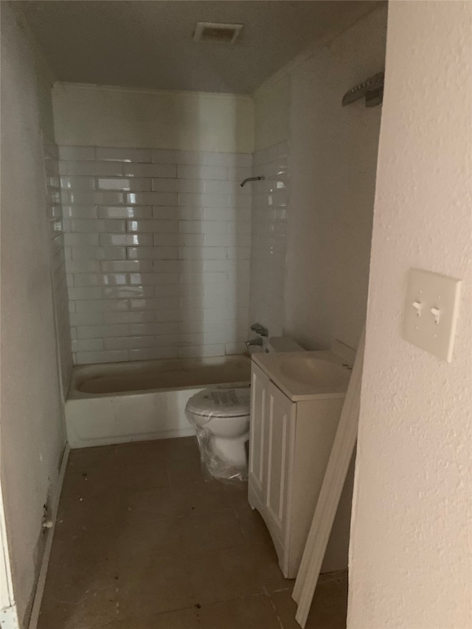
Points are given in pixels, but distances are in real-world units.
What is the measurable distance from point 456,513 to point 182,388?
2.35 m

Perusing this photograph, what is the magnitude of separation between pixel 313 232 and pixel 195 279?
1333 mm

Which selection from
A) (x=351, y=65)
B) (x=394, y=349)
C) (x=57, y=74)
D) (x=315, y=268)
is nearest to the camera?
(x=394, y=349)

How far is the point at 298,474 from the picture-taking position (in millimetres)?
1754

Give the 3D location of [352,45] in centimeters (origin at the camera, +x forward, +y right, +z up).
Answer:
(197, 48, 110)

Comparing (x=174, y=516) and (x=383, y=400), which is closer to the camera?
(x=383, y=400)

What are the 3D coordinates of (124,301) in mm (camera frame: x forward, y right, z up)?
(3436, -795, 94)

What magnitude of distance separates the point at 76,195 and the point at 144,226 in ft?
1.60

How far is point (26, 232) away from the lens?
6.07ft

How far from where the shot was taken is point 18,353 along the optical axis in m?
1.62

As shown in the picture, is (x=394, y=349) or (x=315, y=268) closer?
(x=394, y=349)

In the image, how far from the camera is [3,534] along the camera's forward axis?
1351 mm

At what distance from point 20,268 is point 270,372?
1.00 m

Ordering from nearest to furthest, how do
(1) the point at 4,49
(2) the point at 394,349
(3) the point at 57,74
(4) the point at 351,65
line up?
(2) the point at 394,349 → (1) the point at 4,49 → (4) the point at 351,65 → (3) the point at 57,74

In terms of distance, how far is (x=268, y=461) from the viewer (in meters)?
2.00

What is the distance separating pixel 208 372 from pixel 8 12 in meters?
2.40

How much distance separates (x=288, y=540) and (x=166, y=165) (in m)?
2.50

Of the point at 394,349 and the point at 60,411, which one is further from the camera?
the point at 60,411

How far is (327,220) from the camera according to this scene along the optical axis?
2258 mm

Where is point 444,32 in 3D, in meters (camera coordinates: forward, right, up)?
(0.67, 0.29, 0.39)

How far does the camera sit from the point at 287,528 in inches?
71.1

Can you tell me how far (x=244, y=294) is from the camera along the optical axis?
364cm

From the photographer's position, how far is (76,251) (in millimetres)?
3281
